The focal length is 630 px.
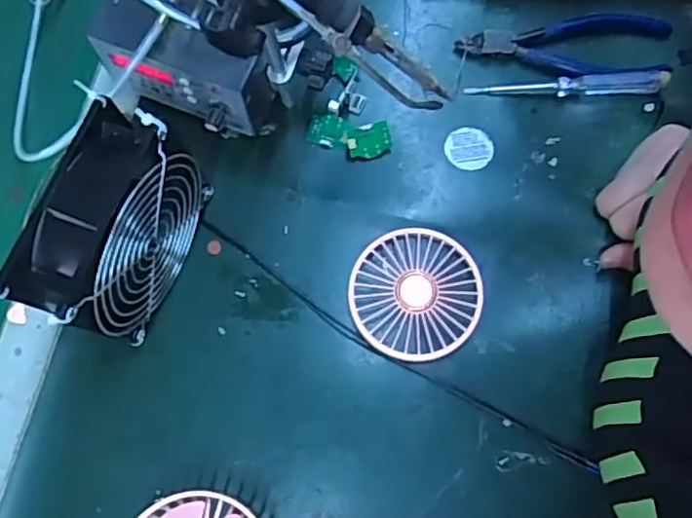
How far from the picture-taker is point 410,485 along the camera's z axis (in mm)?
402

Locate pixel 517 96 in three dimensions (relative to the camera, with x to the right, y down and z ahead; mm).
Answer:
(125, -119, 464)

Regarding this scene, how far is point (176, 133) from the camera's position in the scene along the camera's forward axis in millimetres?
459

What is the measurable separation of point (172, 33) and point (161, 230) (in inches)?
4.87

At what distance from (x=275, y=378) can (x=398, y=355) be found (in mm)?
82

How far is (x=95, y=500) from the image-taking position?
400 millimetres

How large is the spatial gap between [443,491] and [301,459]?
0.303 ft

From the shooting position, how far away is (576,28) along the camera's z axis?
1.543 ft

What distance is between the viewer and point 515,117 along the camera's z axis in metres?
0.46

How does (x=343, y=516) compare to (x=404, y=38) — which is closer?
(x=343, y=516)

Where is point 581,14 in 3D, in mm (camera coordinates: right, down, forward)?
(175, -182, 470)

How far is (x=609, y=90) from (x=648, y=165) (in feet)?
0.24

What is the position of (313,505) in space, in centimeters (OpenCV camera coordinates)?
(-2.1, 15.6, 39.9)

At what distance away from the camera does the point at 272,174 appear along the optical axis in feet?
1.49

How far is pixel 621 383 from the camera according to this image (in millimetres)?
331

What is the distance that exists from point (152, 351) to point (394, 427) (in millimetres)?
167

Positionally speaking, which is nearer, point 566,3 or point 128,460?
point 128,460

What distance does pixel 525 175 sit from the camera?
0.45 m

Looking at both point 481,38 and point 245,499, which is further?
point 481,38

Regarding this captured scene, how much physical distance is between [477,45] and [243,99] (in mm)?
187

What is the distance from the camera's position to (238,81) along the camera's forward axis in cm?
39.0
